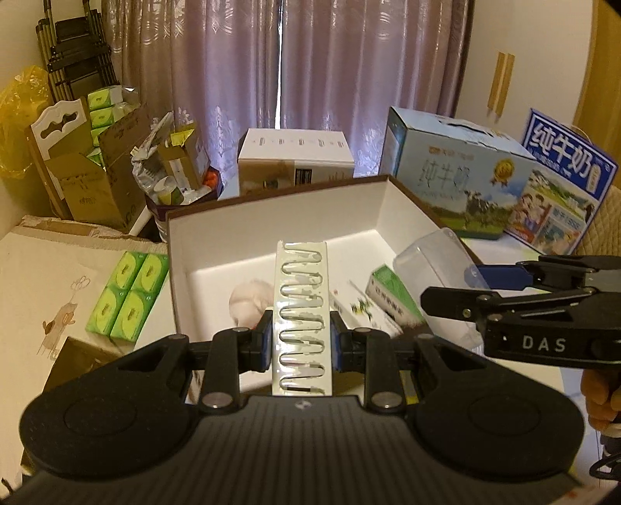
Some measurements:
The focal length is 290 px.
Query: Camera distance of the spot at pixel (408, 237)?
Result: 0.43 m
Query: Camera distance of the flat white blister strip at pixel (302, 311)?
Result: 0.13 m
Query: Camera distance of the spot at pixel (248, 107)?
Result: 1.33 m
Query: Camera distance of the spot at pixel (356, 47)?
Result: 1.09 m
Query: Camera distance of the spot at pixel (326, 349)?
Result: 0.12 m
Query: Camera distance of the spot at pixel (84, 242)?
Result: 0.83 m
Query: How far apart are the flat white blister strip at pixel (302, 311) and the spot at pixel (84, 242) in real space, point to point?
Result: 1.06 m
